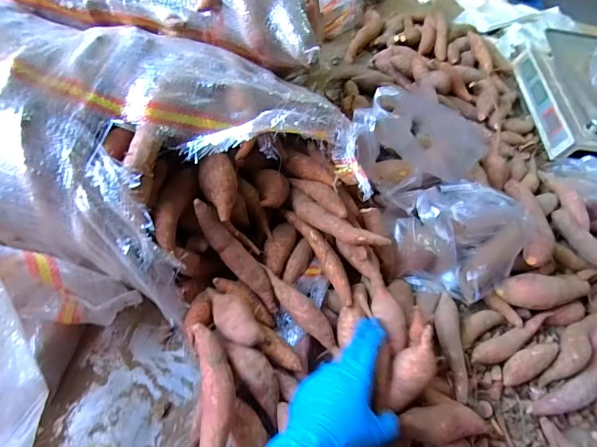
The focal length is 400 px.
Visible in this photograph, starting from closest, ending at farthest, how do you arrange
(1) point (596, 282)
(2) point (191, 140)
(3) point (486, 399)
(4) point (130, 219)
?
(4) point (130, 219) < (2) point (191, 140) < (3) point (486, 399) < (1) point (596, 282)

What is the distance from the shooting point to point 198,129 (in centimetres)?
44.5

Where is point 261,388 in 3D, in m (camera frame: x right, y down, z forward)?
(-0.040, 0.179, 0.428)

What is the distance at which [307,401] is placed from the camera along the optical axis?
376 millimetres

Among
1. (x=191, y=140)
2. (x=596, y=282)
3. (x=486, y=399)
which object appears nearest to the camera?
(x=191, y=140)

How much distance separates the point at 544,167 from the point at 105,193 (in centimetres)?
78.4

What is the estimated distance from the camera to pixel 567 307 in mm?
568

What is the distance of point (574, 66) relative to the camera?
2.745ft

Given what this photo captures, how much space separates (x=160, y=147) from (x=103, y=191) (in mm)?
73

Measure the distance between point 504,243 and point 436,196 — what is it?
0.456 ft

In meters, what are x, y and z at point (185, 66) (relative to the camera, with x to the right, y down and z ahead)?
(-0.131, -0.182, 0.460)

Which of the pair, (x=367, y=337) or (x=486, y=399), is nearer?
(x=367, y=337)

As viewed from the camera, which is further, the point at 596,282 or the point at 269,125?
the point at 596,282

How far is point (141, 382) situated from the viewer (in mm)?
471

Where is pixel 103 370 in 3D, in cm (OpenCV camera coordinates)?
(-23.3, 17.7, 47.4)

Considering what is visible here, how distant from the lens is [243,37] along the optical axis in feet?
1.664

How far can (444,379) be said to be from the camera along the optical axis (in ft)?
1.632

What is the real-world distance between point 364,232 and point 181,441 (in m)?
0.319

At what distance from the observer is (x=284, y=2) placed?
1.608 ft

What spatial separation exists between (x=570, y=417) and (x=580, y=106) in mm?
593

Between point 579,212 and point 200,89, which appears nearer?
point 200,89

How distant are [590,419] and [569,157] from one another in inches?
18.58

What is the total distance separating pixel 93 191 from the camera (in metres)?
0.391
